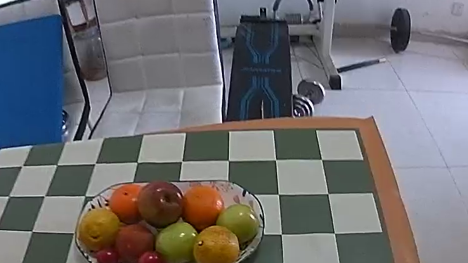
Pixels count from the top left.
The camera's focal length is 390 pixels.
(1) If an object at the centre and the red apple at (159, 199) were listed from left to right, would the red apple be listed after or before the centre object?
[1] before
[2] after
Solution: [1] before
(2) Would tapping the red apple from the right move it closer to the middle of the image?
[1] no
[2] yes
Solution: [1] no
